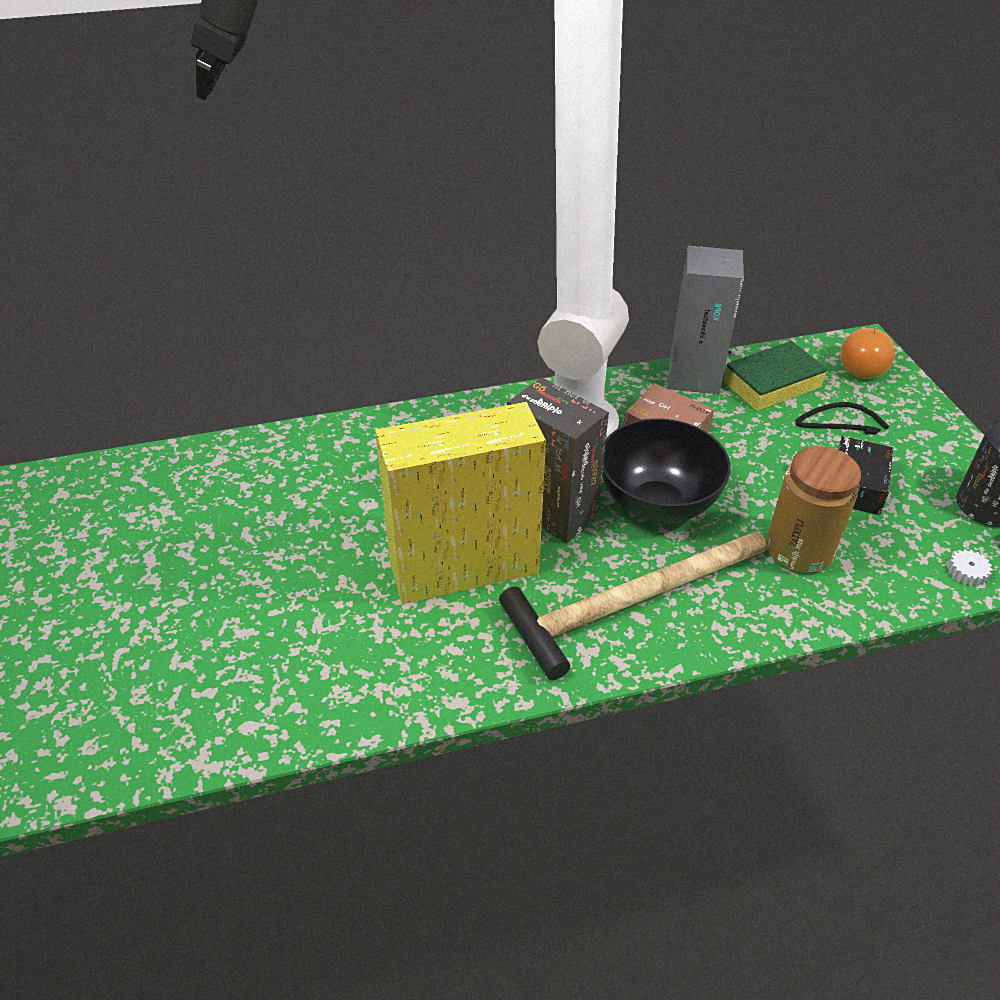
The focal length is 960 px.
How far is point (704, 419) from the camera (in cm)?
121.9
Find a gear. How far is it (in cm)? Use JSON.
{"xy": [969, 568], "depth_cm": 107.3}
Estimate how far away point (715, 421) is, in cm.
127.2
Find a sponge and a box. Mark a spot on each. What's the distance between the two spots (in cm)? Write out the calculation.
Sponge: at (774, 375), depth ≈ 129.1 cm
Box: at (462, 500), depth ≈ 96.6 cm
Difference in the image plane ≈ 43.9 cm
Depth difference = 129.1 - 96.6 = 32.5 cm
Distance = sqrt(difference in the image plane^2 + depth difference^2) = sqrt(43.9^2 + 32.5^2) = 54.6 cm
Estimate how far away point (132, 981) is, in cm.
153.2
